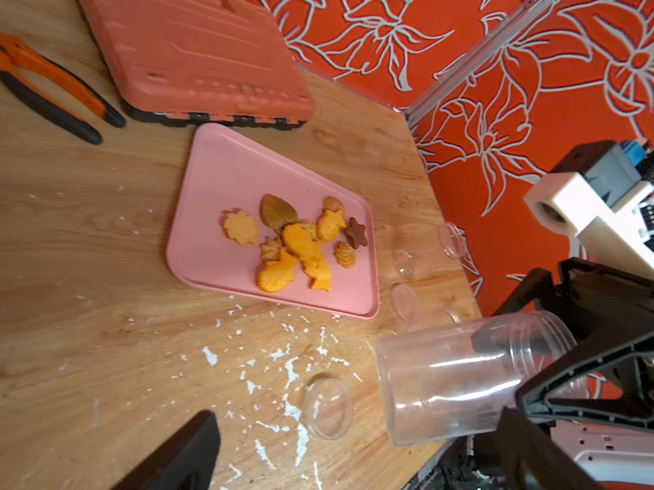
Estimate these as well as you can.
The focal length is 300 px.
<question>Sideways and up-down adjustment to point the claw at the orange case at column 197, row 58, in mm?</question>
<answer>193 mm to the left, 127 mm up</answer>
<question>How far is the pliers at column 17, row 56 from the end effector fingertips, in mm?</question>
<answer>around 430 mm</answer>
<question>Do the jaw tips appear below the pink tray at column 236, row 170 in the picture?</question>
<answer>yes</answer>
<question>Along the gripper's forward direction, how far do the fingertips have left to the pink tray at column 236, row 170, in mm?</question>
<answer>around 357 mm</answer>
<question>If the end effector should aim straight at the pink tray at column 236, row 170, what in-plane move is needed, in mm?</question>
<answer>164 mm to the left, 2 mm up</answer>
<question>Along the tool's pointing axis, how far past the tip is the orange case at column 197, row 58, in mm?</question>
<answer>around 366 mm</answer>
